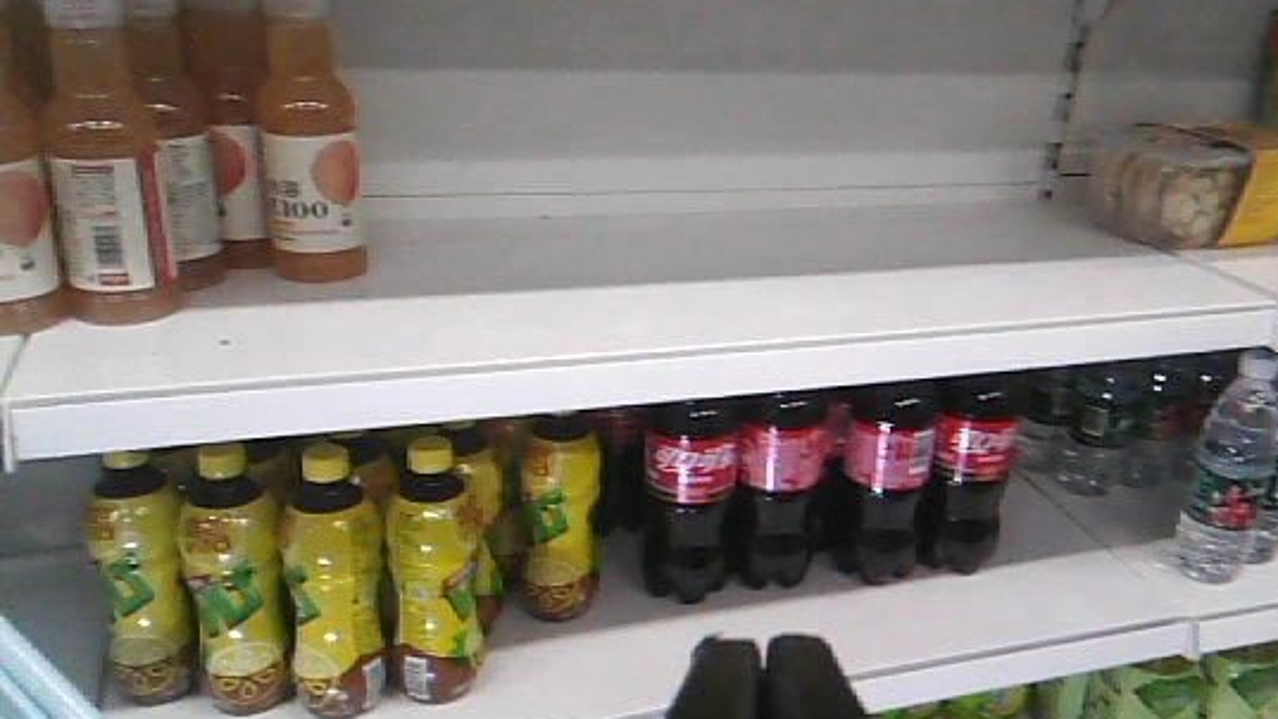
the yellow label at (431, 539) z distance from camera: 82.3 centimeters
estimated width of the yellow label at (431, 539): 5.4 centimeters
